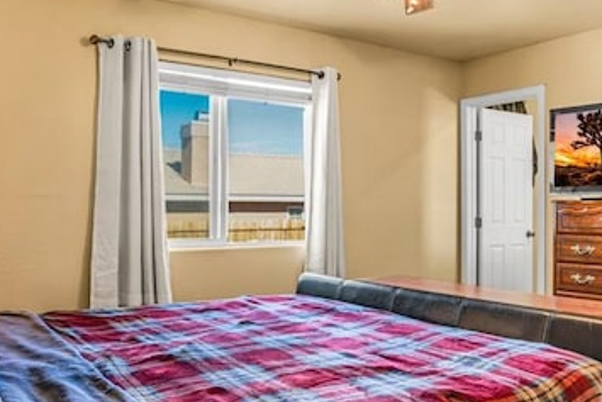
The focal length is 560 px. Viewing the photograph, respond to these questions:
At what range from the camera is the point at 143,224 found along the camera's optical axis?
3.43 metres

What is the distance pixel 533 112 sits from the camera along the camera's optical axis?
246 inches

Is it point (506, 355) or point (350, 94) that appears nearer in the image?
point (506, 355)

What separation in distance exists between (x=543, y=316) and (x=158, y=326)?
149 centimetres

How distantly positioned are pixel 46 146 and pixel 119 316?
1.38m

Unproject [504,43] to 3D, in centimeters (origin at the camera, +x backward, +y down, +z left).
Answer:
(-475, -131, -168)

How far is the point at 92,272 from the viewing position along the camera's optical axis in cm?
330

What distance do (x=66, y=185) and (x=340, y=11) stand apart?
2184 mm

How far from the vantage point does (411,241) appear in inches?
195

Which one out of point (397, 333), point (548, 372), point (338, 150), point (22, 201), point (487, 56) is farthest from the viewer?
point (487, 56)

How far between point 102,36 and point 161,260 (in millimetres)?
1465

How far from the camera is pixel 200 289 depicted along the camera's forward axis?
12.5 ft

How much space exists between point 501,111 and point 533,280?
171cm

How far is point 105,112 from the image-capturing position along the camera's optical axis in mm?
3386

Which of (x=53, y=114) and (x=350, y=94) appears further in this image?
(x=350, y=94)

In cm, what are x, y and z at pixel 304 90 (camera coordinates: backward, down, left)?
(-433, -85, -2)

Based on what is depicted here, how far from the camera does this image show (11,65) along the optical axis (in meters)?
3.14

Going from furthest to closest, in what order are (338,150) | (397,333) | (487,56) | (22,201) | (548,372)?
1. (487,56)
2. (338,150)
3. (22,201)
4. (397,333)
5. (548,372)

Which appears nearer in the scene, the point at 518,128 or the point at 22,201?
the point at 22,201

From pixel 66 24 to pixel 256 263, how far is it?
205cm

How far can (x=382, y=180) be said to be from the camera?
4777mm

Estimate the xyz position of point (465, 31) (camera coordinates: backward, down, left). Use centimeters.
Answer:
(-441, -131, -126)

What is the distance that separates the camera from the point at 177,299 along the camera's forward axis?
372 cm
